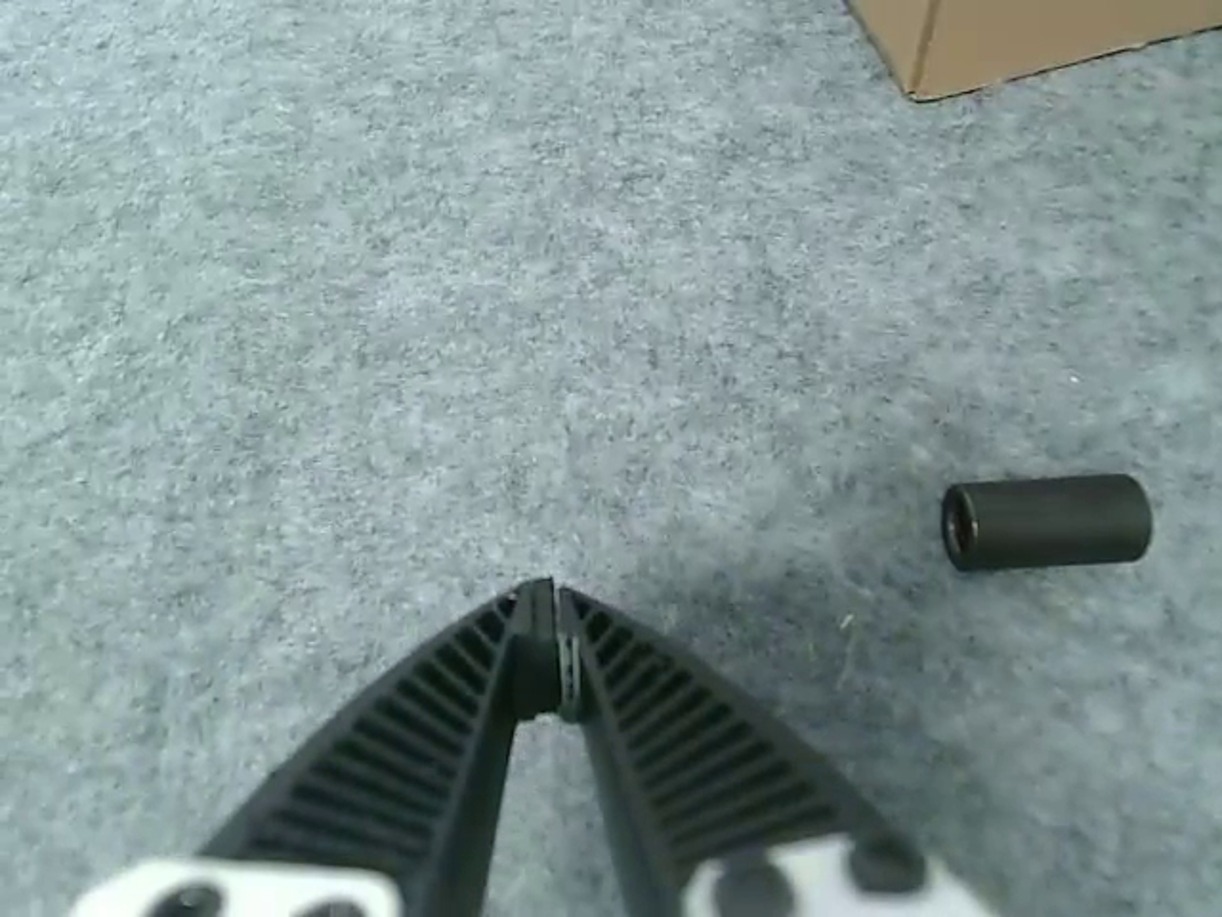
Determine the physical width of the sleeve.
0.7 in.
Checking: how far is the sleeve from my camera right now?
6.6 in.
